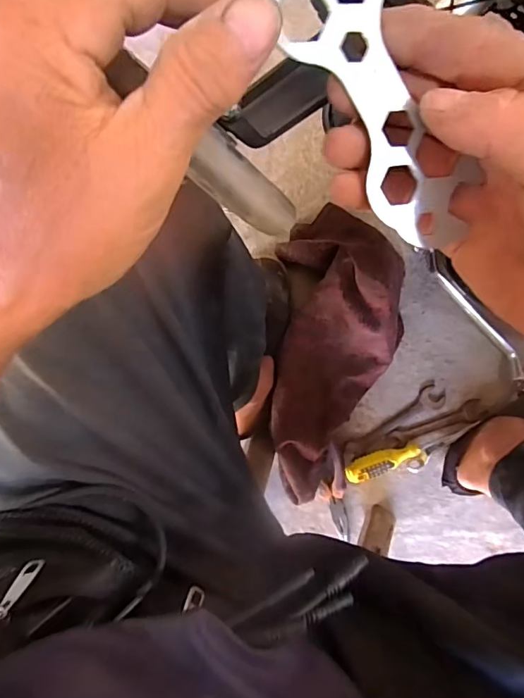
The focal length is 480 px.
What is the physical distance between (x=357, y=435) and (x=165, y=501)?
41.7 centimetres

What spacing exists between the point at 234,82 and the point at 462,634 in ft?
1.071

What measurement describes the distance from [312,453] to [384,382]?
15.0cm

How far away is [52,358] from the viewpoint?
31.2 cm

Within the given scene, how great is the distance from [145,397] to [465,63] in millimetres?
273

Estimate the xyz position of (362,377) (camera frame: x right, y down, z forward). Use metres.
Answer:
(0.139, 0.039, 0.660)

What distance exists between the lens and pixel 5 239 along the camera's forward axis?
5.20 inches

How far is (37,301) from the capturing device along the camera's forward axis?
0.143 meters

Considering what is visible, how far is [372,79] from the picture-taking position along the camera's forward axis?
16.1 centimetres

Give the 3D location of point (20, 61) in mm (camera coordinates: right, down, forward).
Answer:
(-58, -70, 118)

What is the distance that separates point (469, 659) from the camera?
0.953ft

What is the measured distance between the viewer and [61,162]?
12.4 centimetres

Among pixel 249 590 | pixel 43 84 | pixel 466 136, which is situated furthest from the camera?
pixel 249 590

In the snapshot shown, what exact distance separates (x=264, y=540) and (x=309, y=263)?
1.243 feet

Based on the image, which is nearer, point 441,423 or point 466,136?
point 466,136

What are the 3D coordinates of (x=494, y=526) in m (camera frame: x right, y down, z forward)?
(0.334, 0.254, 0.687)

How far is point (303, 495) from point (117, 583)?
40.9 centimetres

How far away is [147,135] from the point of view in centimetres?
12.7

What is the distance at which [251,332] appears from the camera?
22.16 inches

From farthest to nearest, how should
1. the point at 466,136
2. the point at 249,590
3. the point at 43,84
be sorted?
the point at 249,590 > the point at 466,136 > the point at 43,84

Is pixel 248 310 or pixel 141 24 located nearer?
pixel 141 24

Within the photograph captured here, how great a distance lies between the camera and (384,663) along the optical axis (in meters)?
0.320

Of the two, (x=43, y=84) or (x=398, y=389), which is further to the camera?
(x=398, y=389)
